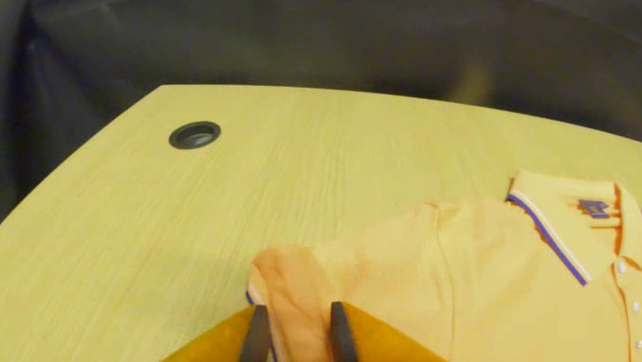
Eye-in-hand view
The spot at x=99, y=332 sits 11.7 cm from the camera.
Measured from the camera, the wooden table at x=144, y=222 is 18.7 cm away.
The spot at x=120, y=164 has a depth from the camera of 24.2 cm.
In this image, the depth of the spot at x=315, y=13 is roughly 35.0 cm.
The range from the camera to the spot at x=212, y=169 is 24.1 cm.
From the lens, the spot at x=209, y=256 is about 17.0 cm away.
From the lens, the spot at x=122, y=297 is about 13.8 cm away.
